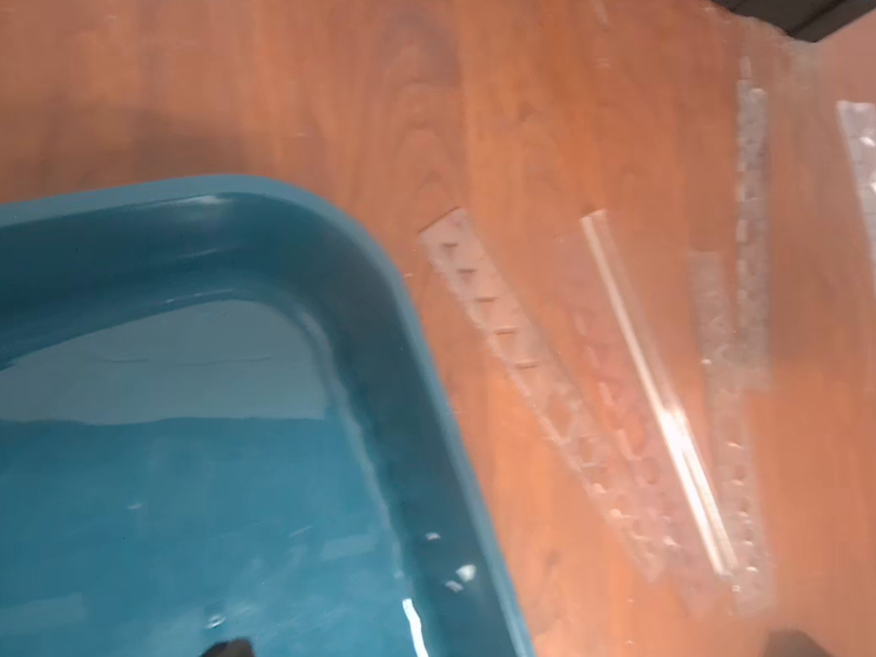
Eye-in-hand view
Suppose a toy car drives from the tray near (91,433) straight to the photo's left side. Does it have to cross the middle of the photo? Answer: No
If this photo were cropped to just its left half, would most of the tray near (91,433) survive the crop? Answer: Yes
